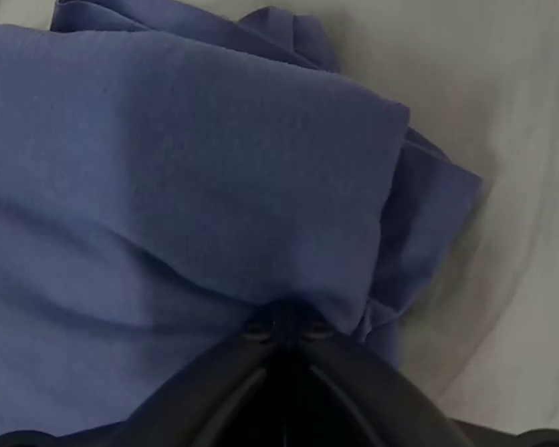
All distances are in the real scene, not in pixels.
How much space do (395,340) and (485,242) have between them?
39 millimetres

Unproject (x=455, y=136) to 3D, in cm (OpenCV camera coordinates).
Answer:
(5.3, -2.5, 10.4)

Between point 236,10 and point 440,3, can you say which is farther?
point 236,10

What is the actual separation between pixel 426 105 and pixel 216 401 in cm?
9.9

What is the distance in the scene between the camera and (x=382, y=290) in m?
0.113

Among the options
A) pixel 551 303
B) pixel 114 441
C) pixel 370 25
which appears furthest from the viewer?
pixel 370 25

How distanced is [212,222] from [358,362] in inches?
2.28

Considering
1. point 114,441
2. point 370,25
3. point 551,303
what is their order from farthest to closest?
point 370,25 → point 551,303 → point 114,441

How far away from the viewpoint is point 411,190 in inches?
4.24

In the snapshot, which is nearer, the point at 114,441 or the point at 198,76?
the point at 114,441

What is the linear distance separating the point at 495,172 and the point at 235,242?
0.080 meters

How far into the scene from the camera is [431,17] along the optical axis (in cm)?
10.8

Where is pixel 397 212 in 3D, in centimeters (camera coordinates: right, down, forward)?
(3.5, -0.3, 11.0)

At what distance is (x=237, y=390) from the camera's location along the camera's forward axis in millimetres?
76

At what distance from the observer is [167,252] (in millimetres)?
115

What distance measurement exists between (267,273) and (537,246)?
8.1 centimetres

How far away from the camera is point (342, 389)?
0.074m

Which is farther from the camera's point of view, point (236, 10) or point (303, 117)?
point (236, 10)

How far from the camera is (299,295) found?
11.0 centimetres

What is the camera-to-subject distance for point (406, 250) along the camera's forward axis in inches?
4.32

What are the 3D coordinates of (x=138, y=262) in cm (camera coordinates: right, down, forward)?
(-4.6, 1.4, 11.9)

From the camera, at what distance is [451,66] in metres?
0.106
